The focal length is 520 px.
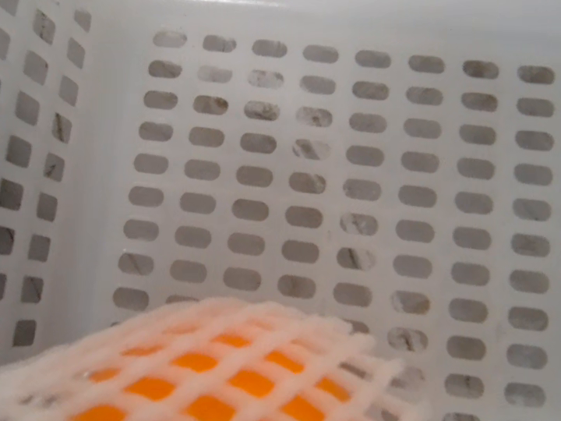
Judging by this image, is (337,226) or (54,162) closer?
(54,162)

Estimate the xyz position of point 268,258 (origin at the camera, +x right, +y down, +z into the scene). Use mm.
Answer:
(-4, 13, 151)

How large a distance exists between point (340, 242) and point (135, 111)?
2.81 inches

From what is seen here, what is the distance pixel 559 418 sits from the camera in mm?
146

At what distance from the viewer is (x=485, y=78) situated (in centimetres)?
16.0

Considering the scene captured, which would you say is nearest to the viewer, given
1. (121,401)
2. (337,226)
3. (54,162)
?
(121,401)

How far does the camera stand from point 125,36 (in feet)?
0.506

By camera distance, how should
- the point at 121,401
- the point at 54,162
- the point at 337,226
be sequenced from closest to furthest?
the point at 121,401, the point at 54,162, the point at 337,226

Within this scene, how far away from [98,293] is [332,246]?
0.068 metres

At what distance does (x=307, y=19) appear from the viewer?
0.158 m

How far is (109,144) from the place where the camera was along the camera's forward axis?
15.2 centimetres

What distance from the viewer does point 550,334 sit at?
0.150 meters

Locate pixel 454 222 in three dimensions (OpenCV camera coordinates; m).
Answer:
(0.048, 0.003, 0.154)

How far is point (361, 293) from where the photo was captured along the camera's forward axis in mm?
152

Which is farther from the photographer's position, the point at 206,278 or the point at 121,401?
the point at 206,278

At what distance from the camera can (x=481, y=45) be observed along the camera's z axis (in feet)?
0.526

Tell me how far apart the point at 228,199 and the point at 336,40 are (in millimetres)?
56

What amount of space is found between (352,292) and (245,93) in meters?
0.064

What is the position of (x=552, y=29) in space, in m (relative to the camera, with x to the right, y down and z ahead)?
(0.077, -0.049, 0.158)

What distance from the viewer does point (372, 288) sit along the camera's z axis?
0.494 feet

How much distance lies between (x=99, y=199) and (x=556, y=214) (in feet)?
0.427

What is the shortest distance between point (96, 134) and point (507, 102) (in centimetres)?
12.0

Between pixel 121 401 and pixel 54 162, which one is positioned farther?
pixel 54 162
